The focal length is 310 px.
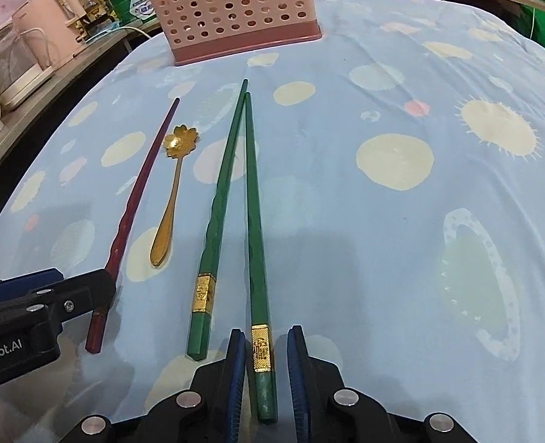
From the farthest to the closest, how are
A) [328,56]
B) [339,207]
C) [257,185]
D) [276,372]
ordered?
[328,56] → [257,185] → [339,207] → [276,372]

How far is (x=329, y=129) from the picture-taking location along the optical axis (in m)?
0.197

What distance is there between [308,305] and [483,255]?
86mm

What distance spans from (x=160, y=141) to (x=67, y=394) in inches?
7.75

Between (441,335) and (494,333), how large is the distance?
0.025 m

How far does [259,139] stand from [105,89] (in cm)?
32.7

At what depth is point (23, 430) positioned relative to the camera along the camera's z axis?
10.9 cm

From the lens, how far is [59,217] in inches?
8.62

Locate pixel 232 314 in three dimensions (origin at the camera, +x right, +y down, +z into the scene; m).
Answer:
(-0.018, 0.040, 0.132)

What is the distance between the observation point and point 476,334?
0.101 meters

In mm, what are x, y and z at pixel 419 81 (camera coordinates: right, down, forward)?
(117, -116, 215)

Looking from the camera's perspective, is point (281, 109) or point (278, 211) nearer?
point (278, 211)

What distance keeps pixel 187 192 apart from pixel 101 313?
8.9cm

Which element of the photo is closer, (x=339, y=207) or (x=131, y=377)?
(x=131, y=377)

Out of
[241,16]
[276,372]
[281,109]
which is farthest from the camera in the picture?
[241,16]

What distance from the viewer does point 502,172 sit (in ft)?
0.478

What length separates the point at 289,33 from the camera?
1.033 feet

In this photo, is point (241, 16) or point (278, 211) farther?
point (241, 16)

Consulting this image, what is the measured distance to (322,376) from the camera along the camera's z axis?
84mm

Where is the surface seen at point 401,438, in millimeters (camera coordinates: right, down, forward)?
(33, 53, 60)

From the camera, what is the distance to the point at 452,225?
13.4cm

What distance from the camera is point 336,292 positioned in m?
0.128

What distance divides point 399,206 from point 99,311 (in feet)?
0.550
